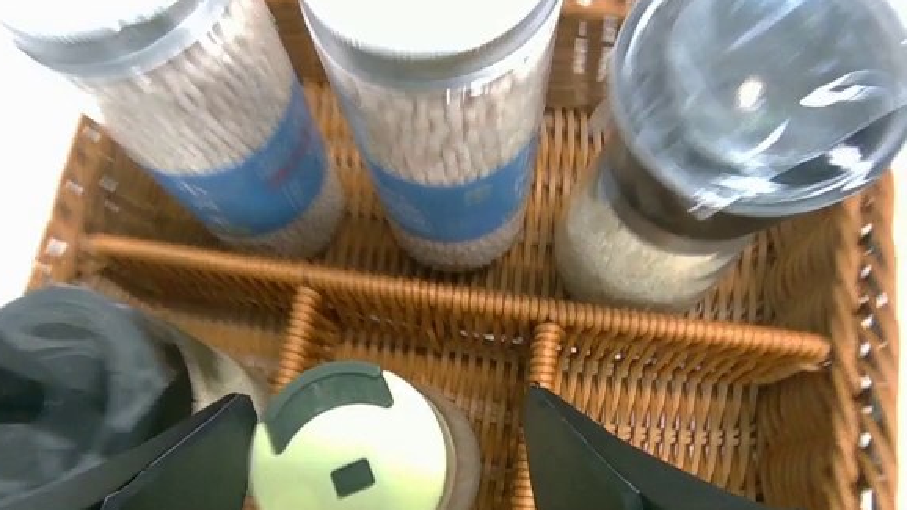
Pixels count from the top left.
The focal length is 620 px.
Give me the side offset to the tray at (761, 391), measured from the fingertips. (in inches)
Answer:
Right by 5.5in.
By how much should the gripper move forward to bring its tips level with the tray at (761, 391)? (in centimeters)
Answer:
4.9cm.
